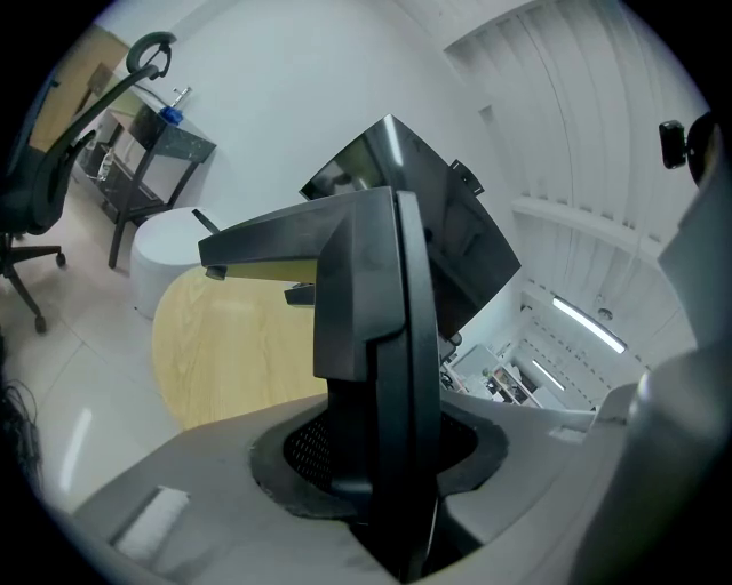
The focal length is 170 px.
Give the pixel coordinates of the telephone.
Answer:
(373, 298)

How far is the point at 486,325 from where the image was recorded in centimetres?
247.6

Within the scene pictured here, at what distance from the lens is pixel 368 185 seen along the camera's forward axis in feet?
2.508

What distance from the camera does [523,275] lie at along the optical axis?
2.220 metres

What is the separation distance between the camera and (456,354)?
2498 mm

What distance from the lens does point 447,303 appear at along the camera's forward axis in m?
0.892

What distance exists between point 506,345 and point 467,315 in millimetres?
3245

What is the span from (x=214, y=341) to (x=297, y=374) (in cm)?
18.4

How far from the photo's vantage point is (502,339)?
116.90 inches

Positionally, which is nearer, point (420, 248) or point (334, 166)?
point (420, 248)

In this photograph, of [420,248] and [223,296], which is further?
[223,296]

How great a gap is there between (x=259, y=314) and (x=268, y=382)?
6.89 inches

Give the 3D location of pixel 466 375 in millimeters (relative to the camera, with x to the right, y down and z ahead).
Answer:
(1566, 1316, 2399)

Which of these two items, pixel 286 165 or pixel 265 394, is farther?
pixel 286 165

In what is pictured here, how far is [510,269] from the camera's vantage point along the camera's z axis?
2.756ft

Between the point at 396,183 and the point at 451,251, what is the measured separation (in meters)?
0.445

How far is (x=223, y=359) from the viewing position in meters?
0.228

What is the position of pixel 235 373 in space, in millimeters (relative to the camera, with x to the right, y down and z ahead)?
(-221, 133, 230)
